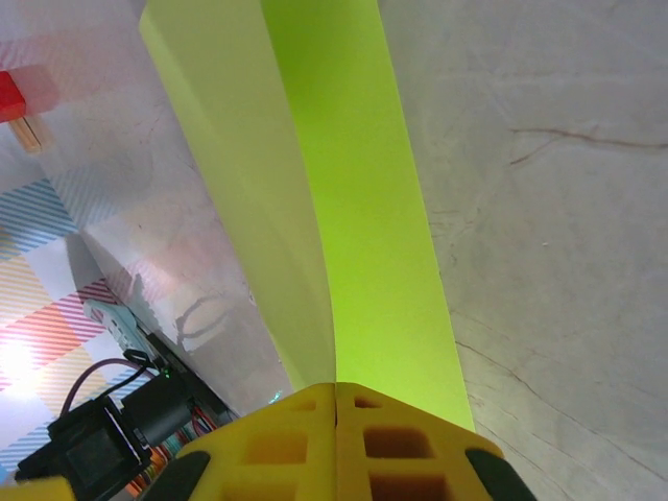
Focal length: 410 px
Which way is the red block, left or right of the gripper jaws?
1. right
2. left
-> 2
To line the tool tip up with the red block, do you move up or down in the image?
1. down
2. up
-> 2
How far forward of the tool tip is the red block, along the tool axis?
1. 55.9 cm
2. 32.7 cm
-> 2
